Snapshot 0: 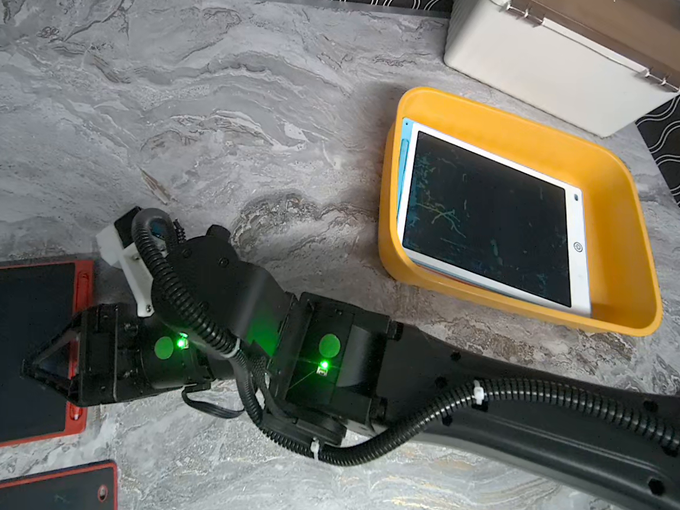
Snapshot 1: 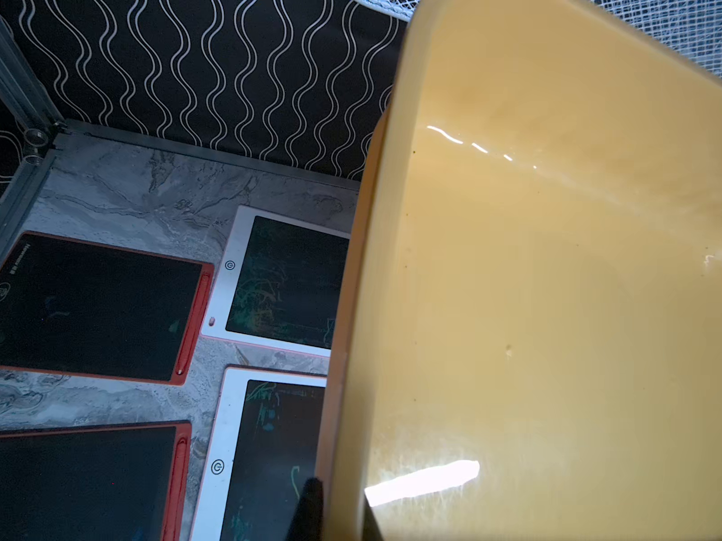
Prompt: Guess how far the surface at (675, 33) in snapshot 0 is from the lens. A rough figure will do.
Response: About 0.54 m

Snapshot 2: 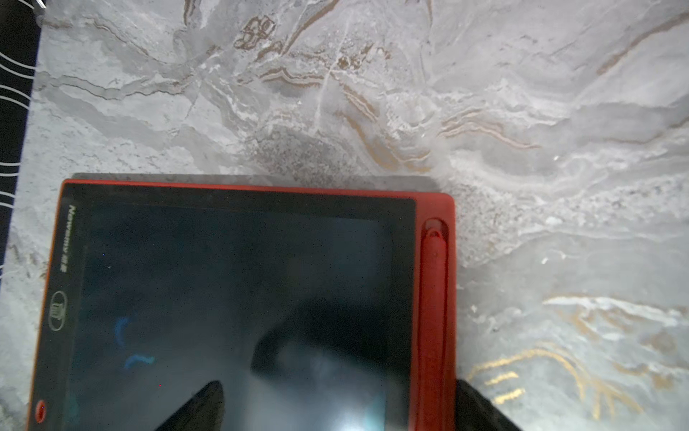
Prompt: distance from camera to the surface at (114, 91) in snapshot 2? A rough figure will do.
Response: About 0.14 m

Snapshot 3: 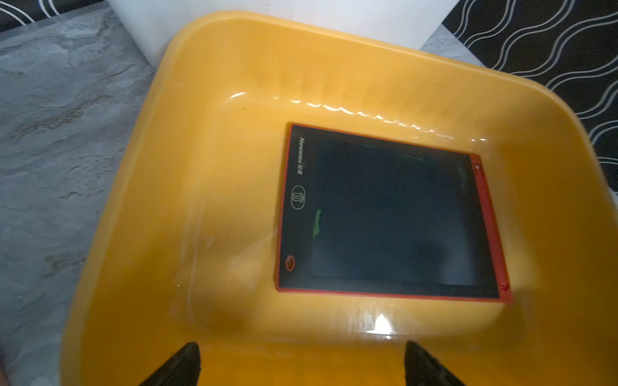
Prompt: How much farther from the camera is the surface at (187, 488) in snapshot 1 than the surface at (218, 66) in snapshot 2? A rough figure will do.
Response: 0.18 m

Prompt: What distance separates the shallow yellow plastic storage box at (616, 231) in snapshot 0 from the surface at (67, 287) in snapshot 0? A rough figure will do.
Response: About 0.69 m

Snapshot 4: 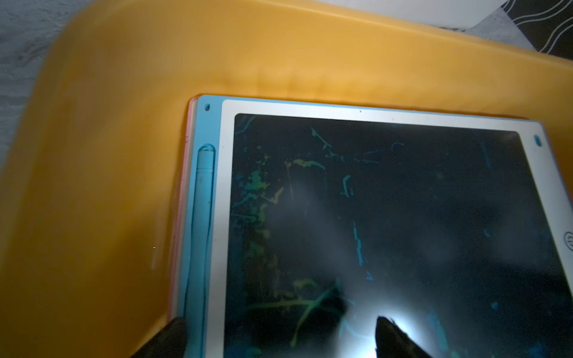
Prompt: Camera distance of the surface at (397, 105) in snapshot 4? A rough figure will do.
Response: About 0.14 m

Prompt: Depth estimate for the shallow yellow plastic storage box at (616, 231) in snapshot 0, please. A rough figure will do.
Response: About 0.59 m

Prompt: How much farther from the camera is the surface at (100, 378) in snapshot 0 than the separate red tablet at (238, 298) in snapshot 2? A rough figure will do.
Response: 0.17 m

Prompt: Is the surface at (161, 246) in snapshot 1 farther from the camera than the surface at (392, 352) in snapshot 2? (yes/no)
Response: Yes

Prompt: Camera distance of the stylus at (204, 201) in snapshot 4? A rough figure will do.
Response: About 0.11 m

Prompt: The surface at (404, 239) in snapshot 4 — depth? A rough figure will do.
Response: About 0.12 m

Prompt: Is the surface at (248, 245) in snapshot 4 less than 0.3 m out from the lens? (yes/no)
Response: Yes

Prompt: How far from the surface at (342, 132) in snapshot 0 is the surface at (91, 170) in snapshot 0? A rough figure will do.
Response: About 0.31 m

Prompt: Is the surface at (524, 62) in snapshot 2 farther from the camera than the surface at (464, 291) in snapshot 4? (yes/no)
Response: No

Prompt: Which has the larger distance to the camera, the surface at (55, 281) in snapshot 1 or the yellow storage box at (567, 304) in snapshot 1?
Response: The surface at (55, 281) in snapshot 1

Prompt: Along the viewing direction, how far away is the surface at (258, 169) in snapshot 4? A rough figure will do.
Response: About 0.11 m

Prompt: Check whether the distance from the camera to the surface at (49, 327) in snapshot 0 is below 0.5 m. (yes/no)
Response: Yes

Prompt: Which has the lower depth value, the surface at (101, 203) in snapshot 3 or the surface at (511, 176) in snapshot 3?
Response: The surface at (101, 203) in snapshot 3

